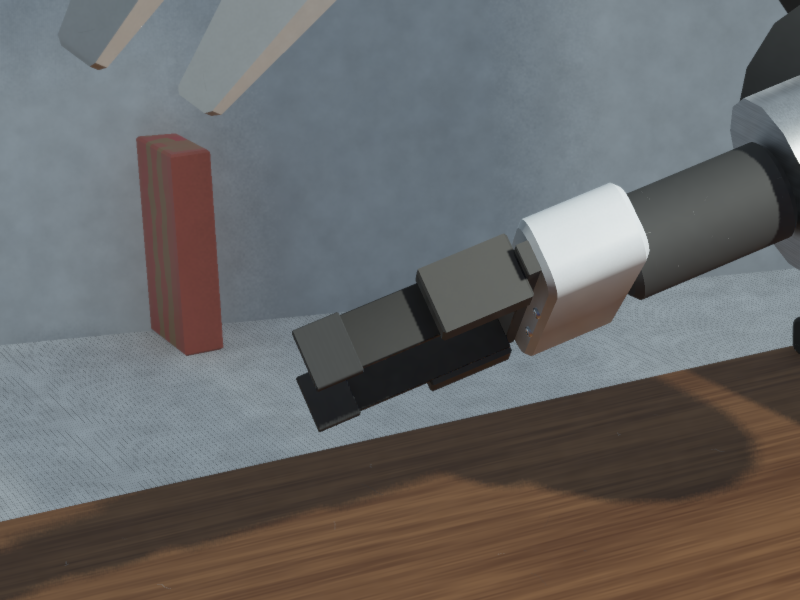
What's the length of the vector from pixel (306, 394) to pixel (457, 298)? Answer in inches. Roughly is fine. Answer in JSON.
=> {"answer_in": 5}
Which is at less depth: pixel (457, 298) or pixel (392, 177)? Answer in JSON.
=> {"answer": "pixel (457, 298)"}
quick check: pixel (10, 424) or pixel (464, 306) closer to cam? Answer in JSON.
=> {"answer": "pixel (464, 306)"}
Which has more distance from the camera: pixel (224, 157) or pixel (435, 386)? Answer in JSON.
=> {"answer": "pixel (224, 157)"}
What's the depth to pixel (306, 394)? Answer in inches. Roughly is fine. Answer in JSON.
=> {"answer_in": 35}
